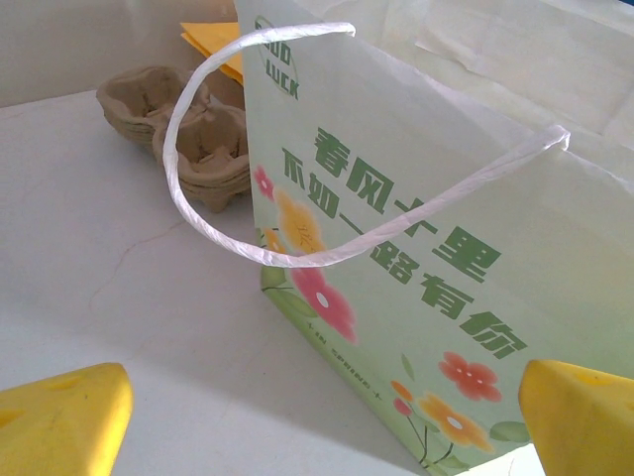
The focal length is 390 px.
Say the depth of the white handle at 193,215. Estimated at 11.5 cm.
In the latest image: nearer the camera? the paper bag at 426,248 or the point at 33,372 The paper bag at 426,248 is closer to the camera.
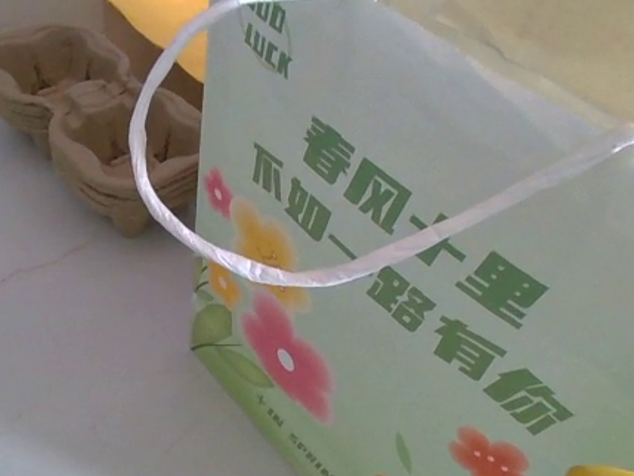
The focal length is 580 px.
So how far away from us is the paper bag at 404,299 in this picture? The depth is 18.7 cm.
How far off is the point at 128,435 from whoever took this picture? 31.8 cm, roughly.
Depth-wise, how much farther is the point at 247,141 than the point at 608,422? Roughly 6.4 cm.
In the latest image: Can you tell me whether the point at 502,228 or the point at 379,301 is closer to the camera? That's the point at 502,228.
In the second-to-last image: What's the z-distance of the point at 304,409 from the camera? Its depth is about 29.9 cm.
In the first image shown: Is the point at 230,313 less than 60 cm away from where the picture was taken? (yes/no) yes
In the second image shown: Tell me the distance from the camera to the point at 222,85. 21.8 cm or so.
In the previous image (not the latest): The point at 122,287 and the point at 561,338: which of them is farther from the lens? the point at 122,287
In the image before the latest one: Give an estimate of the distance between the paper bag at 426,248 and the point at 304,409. About 20.5 cm apart.
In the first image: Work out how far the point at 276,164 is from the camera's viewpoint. Maybe 20.9 cm.
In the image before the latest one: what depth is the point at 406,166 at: I'd estimate 13.2 cm.
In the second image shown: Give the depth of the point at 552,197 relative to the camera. Its depth is about 13.8 cm.
